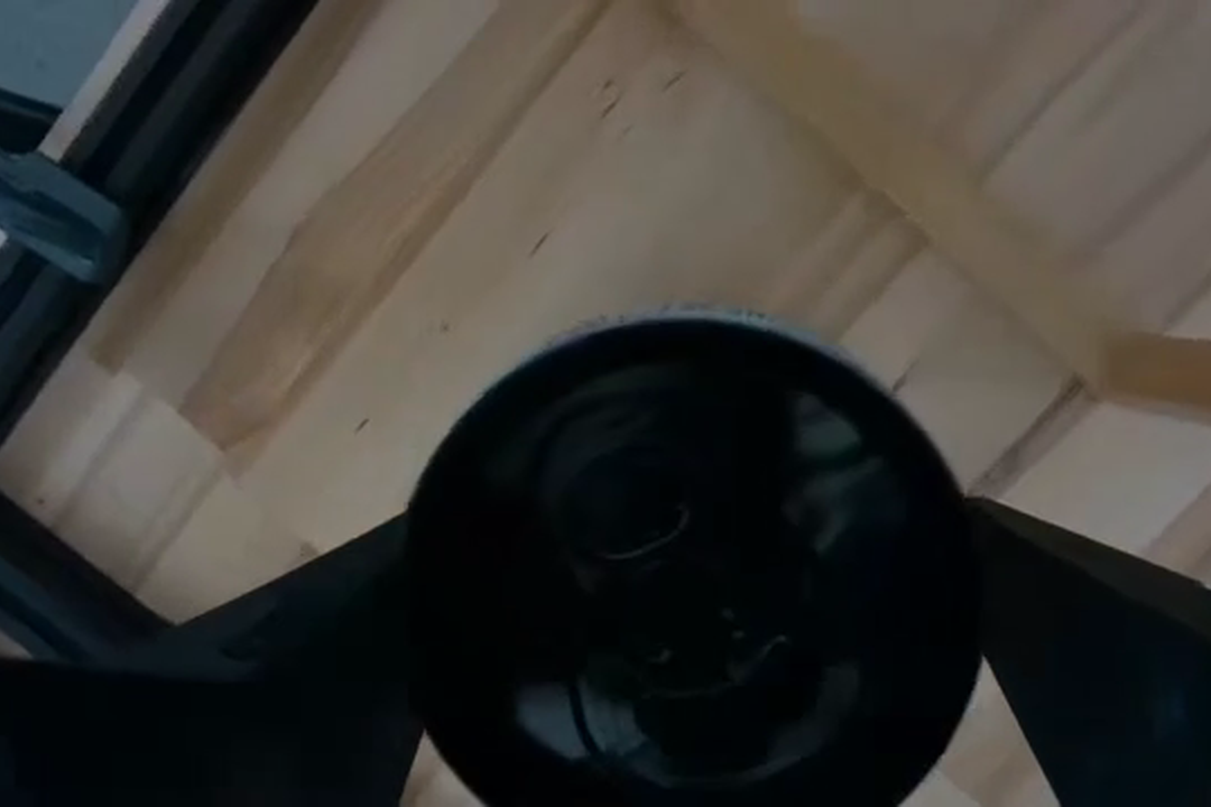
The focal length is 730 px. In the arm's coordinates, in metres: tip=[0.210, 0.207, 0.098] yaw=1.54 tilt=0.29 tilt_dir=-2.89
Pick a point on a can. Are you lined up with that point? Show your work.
Can: pixel (694, 563)
Where the gripper would land: (731, 536)
Offset right in the picture ≈ -0.004 m
Offset up in the picture ≈ 0.004 m
Picture right, in the arm's axes = (cos(yaw), sin(yaw)) = (cos(1.54), sin(1.54)) = (0.031, 1.000)
Picture up, in the arm's axes = (-sin(yaw), cos(yaw)) = (-1.000, 0.031)
Move = offset right × picture right + offset up × picture up = -0.004 × (0.031, 1.000) + 0.004 × (-1.000, 0.031) = (-0.004, -0.004) m
Target = tip + move = (0.210, 0.207) + (-0.004, -0.004) = (0.206, 0.203) m
Distance to move = √((-0.004)² + (-0.004)²) = 0.006 m
Lined up (within 0.02 m)? 0.006 < 0.02, so yes
